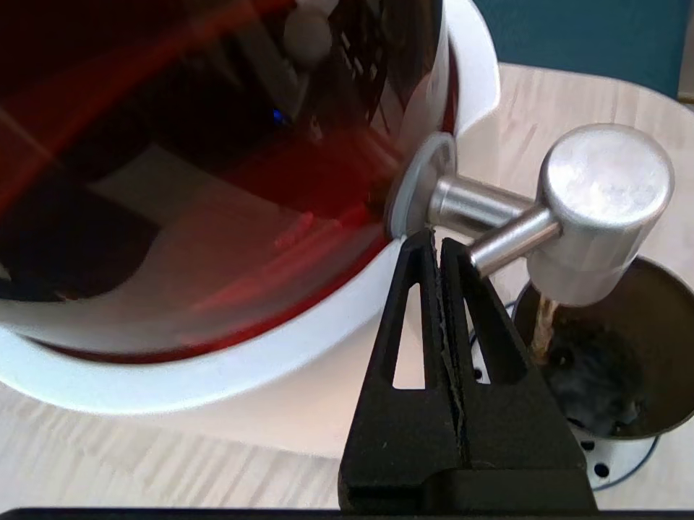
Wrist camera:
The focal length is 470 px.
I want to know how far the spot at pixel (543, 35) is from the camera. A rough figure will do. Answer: I'd say 86 centimetres.
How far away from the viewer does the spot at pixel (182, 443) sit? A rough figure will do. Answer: Approximately 37 centimetres.
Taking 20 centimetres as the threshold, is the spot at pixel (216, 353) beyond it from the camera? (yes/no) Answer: no
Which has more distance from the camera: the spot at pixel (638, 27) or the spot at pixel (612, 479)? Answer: The spot at pixel (638, 27), I'd say.
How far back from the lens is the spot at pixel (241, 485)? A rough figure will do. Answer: Its depth is about 35 centimetres.
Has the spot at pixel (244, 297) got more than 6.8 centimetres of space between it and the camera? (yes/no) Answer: yes
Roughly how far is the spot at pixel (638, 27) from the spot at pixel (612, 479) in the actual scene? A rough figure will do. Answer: Best guess: 86 centimetres.
